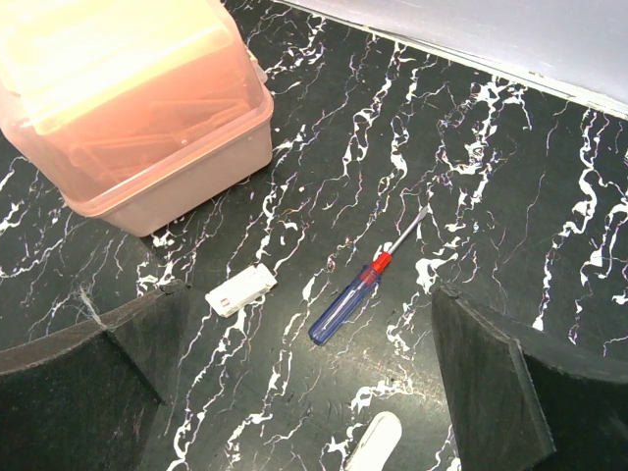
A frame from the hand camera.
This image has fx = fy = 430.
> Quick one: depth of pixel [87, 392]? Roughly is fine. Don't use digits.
Eighty-seven millimetres
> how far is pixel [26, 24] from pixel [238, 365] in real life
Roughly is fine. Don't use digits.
Three hundred fifty-one millimetres
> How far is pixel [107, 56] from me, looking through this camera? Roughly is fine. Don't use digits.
Three hundred twenty-three millimetres
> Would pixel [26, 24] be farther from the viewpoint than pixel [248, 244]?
No
